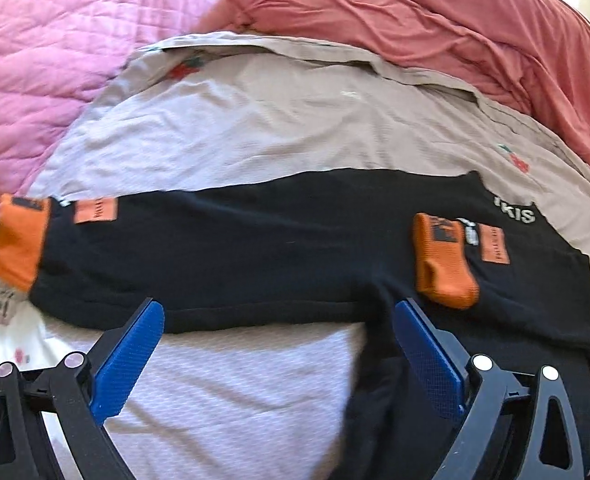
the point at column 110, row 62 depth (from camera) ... 11.9 inches
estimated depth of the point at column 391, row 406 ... 6.0 inches
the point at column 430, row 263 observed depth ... 8.7 inches
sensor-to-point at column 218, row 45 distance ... 13.4 inches
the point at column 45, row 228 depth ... 6.4 inches
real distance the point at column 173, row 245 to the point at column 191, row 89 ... 9.6 inches
